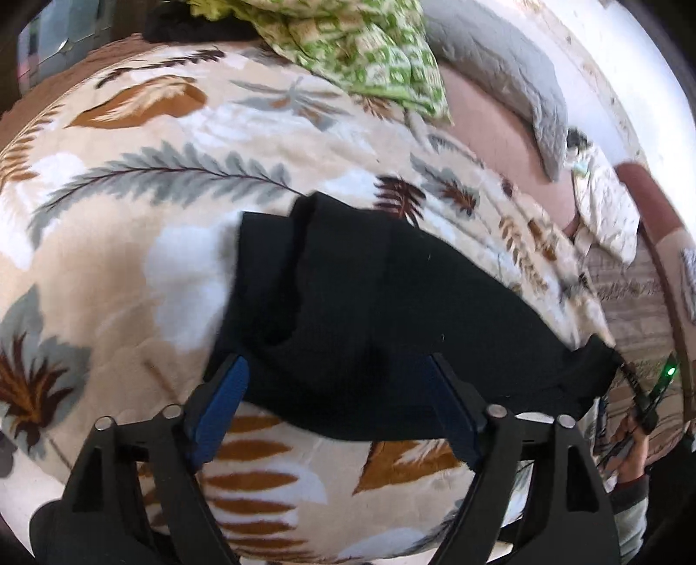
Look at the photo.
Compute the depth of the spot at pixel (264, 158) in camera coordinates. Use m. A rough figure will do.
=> 0.21 m from the camera.
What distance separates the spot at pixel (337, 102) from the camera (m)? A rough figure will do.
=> Estimated at 0.31 m.
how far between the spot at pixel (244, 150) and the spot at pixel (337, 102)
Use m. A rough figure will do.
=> It comes to 0.20 m.
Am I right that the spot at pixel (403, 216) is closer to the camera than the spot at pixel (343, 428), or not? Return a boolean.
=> false
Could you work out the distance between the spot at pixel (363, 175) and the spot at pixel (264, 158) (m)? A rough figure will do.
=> About 0.10 m.
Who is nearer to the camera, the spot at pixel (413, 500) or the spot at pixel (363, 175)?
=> The spot at pixel (413, 500) is the nearer one.
